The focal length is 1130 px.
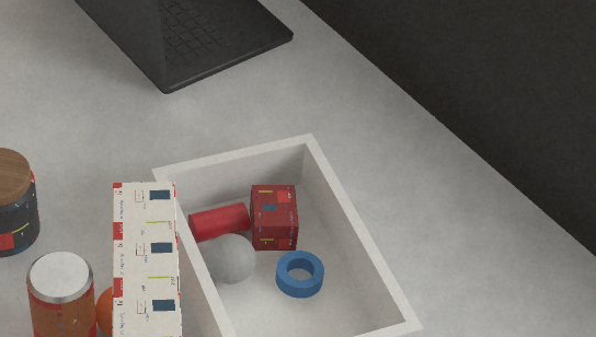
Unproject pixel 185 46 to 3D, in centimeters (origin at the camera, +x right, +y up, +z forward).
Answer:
(-15.3, 16.7, 154.4)

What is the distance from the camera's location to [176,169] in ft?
4.26

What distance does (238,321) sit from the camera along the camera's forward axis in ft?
4.09

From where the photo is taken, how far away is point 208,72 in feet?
4.97

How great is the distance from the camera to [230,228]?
1.31 metres

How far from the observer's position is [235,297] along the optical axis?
4.167ft

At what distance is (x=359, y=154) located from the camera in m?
1.45

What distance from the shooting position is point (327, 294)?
1.28 meters

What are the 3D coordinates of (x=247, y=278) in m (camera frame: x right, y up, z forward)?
(-0.058, -0.125, 1.290)

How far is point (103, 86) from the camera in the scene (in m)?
1.49

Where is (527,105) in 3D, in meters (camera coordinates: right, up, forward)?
(0.284, 0.078, 1.421)

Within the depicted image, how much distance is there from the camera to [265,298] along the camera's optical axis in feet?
4.18
